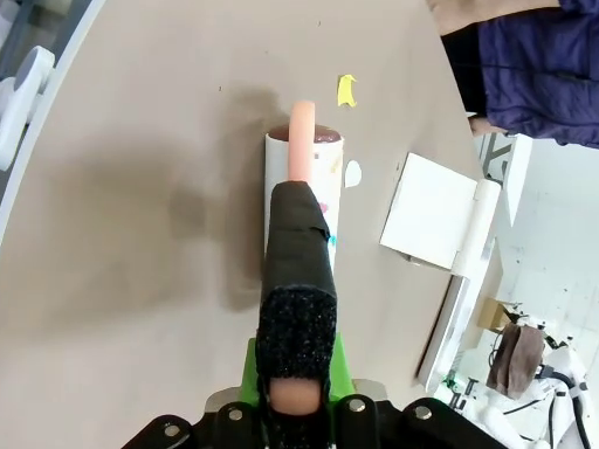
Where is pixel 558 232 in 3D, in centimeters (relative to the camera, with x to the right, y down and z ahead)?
(235.8, 3.2, 335.7)

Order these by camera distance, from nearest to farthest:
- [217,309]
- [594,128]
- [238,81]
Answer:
[238,81] < [217,309] < [594,128]

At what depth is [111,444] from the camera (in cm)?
19.6

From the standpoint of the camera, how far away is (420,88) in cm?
41.6

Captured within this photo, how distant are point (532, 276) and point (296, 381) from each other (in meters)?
3.941

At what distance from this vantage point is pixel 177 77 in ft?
0.596

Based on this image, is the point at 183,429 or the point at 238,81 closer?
the point at 183,429

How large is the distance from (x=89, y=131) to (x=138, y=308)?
9.0 centimetres

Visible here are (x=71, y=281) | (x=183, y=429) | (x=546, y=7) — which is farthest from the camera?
(x=546, y=7)

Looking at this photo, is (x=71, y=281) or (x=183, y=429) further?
(x=71, y=281)

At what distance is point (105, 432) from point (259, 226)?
151mm

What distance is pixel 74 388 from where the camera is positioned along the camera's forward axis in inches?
6.71

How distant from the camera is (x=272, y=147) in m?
0.228

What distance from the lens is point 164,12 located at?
6.47 inches

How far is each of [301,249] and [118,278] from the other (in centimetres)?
10.9

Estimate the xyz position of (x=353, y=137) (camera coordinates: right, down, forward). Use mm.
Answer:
(43, -69, 328)

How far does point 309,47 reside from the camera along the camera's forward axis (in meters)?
0.253

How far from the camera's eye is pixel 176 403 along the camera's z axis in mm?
234

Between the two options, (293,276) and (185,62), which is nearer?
(293,276)

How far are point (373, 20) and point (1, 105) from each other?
0.291 metres

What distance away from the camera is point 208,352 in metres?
0.249

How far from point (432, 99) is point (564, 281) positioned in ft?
11.819

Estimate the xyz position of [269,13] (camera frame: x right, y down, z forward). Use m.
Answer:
(-0.016, -0.118, 0.216)
